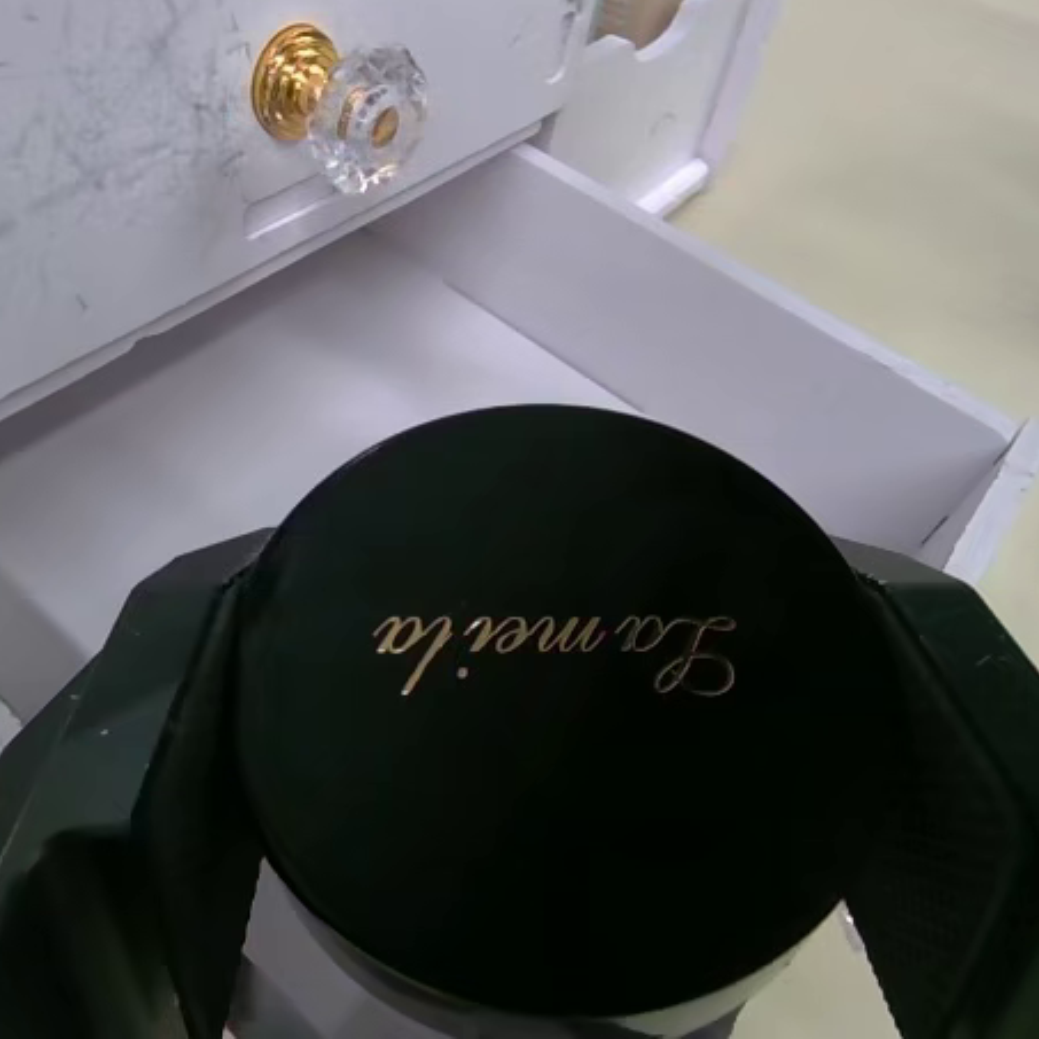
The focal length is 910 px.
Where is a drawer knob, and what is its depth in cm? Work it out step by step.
Position in the image: (358, 108)
Edges: (252, 90), (419, 130)
Size in the image = √((419 − 252)² + (130 − 90)²) = 172 px
Physical size ≈ 2.3 cm
Distance from the camera = focal length × physical size / size in the image = 910 × 2.3 / 172 = 12.2 cm
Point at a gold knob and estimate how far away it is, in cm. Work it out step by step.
Position in the image: (292, 69)
Edges: (266, 131), (312, 26)
Size in the image = √((312 − 266)² + (131 − 26)²) = 115 px
Physical size ≈ 1.5 cm
Distance from the camera = focal length × physical size / size in the image = 910 × 1.5 / 115 = 11.9 cm
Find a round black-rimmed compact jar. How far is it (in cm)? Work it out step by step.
Position in the image: (567, 712)
Edges: (235, 672), (891, 756)
Size in the image = √((891 − 235)² + (756 − 672)²) = 661 px
Physical size ≈ 5.0 cm
Distance from the camera = focal length × physical size / size in the image = 910 × 5.0 / 661 = 6.9 cm
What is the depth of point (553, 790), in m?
0.07
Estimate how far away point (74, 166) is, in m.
0.10
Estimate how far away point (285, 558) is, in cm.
7.6
